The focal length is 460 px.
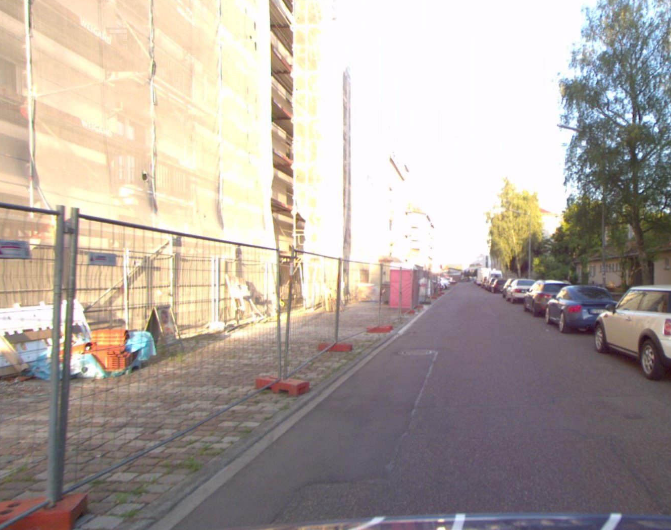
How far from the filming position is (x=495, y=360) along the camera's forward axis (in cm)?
844

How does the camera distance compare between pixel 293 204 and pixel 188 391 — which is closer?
pixel 188 391

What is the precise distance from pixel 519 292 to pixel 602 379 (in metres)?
18.2

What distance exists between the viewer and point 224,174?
18.9 metres

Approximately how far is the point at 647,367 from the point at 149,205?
1128cm

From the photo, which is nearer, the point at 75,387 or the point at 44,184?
the point at 75,387

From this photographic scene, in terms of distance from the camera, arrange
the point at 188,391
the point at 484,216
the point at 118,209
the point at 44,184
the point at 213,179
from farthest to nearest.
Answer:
1. the point at 484,216
2. the point at 213,179
3. the point at 118,209
4. the point at 44,184
5. the point at 188,391

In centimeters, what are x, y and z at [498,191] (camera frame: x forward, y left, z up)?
(6573, -2461, 1126)

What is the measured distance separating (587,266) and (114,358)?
42.8m

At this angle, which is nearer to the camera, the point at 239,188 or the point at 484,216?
the point at 239,188

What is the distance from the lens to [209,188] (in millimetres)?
14852

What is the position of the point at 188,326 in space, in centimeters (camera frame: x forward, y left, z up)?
(1306, 346, -159)

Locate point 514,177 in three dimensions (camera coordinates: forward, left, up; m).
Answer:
(64.99, -26.84, 13.15)

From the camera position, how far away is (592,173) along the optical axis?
2098cm

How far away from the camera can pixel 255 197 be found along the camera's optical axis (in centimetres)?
1761

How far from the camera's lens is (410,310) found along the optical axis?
64.0ft

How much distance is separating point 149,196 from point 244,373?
5.79m

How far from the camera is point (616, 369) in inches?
276

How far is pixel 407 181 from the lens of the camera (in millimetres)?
68271

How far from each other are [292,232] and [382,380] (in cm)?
1765

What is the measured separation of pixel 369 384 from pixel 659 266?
108 feet

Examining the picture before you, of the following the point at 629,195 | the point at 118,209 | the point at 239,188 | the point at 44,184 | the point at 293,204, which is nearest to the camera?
the point at 44,184

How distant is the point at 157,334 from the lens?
367 inches
